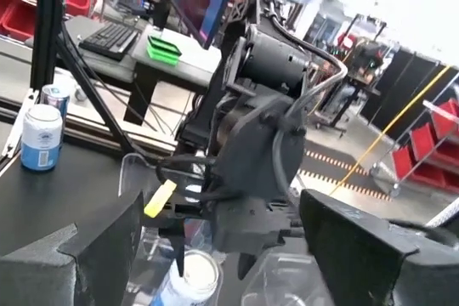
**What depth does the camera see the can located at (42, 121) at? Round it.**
About 20 inches.

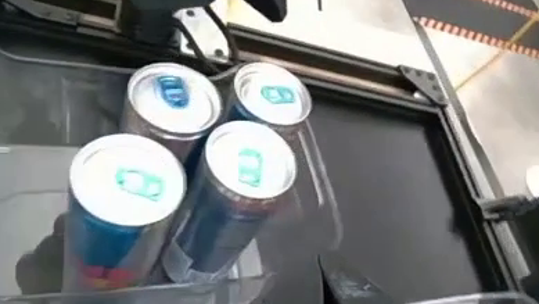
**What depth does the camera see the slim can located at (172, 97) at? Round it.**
About 10 inches.

